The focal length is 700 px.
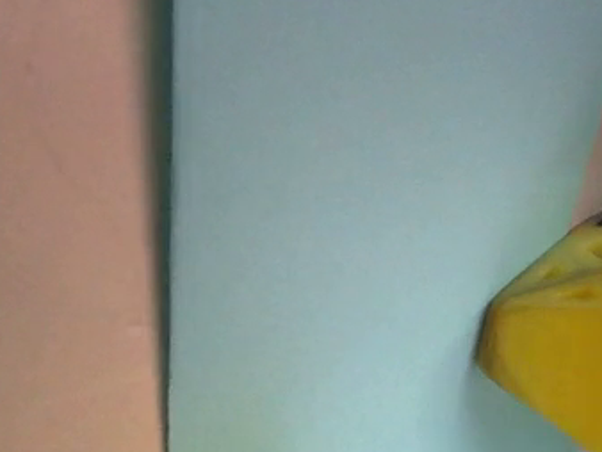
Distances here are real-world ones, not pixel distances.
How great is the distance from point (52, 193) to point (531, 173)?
0.09m

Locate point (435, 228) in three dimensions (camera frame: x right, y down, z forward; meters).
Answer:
(0.018, 0.000, 0.096)

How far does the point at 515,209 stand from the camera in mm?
115

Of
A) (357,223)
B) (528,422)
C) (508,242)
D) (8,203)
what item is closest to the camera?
(8,203)

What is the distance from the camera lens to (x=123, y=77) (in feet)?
0.17

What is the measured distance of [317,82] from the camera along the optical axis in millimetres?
69

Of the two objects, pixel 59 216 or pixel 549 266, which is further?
pixel 549 266

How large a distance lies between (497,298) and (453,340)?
0.01m

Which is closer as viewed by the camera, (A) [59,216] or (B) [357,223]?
(A) [59,216]

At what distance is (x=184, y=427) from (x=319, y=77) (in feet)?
0.12

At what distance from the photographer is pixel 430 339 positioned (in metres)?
0.11

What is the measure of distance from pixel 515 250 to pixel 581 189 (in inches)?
1.03

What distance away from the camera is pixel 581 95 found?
0.12 m

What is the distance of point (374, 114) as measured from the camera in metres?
0.08

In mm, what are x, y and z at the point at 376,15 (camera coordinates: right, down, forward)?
(8, -21, 72)

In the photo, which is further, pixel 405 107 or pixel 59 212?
pixel 405 107

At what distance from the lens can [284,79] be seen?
2.57 inches

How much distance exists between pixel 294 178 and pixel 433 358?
0.167 ft

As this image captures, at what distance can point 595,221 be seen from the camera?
0.15 meters

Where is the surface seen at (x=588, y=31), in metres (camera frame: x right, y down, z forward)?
(0.046, -0.031, 0.115)

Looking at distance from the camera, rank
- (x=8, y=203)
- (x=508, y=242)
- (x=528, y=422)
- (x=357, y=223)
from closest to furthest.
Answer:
(x=8, y=203) → (x=357, y=223) → (x=508, y=242) → (x=528, y=422)

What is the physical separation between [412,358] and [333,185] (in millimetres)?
39

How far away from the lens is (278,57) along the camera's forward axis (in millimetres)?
64
